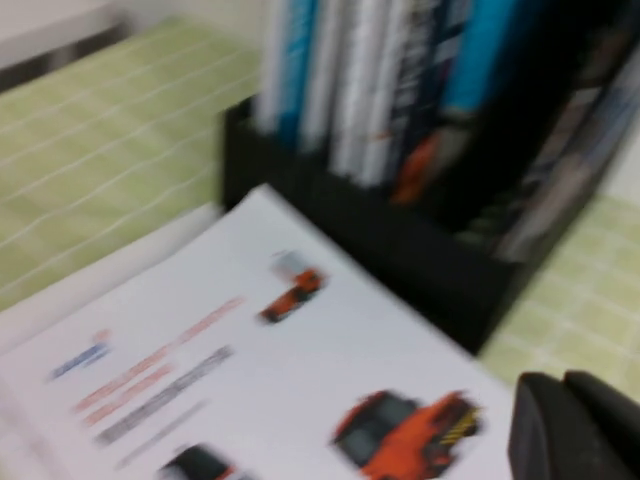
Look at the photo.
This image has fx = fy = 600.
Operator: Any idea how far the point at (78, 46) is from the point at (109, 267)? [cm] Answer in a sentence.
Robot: The real-world distance between the point at (78, 46) and the point at (109, 267) is approximately 54.2 cm.
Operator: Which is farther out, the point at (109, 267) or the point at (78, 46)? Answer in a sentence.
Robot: Out of the point at (109, 267) and the point at (78, 46), the one further from the camera is the point at (78, 46).
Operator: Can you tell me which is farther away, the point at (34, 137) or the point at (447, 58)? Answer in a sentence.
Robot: Given the point at (34, 137) and the point at (447, 58), the farther one from the lens is the point at (34, 137).
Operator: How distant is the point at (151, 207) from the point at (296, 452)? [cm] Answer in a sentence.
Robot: The distance separating the point at (296, 452) and the point at (151, 207) is roughly 25.8 cm.
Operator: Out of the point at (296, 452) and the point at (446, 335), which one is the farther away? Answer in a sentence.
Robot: Ranking the point at (296, 452) and the point at (446, 335) by depth, the farther comes out as the point at (446, 335).
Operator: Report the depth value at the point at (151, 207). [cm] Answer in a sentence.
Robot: Along the camera's viewing axis, the point at (151, 207) is 50.7 cm out.
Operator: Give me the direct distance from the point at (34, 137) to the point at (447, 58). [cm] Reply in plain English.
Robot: Straight-line distance, the point at (34, 137) to the point at (447, 58): 38.8 cm.
